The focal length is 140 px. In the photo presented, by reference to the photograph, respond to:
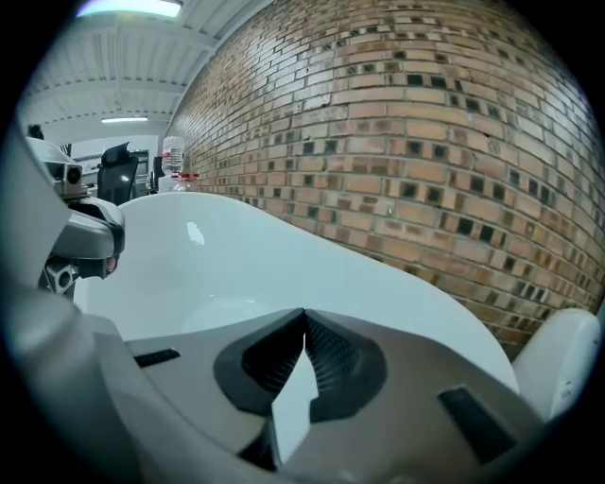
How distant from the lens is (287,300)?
57.0 centimetres

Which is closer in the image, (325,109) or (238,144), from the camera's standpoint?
(325,109)

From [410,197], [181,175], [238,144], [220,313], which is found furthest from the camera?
[181,175]

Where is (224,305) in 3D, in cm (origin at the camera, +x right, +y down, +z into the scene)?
(-39.7, 33.3, 62.3)

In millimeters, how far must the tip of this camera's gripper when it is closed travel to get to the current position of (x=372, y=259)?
370

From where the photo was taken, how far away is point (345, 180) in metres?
0.43

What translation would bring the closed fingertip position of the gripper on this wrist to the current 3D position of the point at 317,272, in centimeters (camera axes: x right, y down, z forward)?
(5.5, 6.4, 38.9)

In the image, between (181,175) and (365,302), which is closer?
(365,302)

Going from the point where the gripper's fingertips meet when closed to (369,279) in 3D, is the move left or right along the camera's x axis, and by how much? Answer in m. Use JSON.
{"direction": "right", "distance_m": 0.203}

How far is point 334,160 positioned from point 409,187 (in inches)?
9.87

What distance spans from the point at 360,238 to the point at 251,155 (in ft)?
2.18

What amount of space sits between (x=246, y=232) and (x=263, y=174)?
292 mm

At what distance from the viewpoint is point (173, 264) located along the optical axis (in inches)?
20.94

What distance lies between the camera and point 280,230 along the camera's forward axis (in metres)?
0.58

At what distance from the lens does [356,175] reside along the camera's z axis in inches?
15.98

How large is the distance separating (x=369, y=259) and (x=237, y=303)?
2.087 ft

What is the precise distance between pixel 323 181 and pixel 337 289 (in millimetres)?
377

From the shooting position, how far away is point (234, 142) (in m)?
0.72

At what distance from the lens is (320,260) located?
0.48 meters

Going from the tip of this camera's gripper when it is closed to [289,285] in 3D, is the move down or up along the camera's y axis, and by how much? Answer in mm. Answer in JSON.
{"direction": "down", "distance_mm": 136}

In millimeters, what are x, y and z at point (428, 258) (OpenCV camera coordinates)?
(364, 55, 334)

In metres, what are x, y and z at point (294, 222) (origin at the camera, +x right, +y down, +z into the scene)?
(-0.038, -0.072, 0.595)

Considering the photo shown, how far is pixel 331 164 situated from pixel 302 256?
0.34 meters

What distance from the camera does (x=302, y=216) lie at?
1.843 feet

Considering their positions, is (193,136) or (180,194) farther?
(193,136)

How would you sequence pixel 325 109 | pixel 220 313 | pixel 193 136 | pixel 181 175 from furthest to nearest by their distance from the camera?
pixel 193 136, pixel 181 175, pixel 220 313, pixel 325 109

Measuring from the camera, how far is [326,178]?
0.47 meters
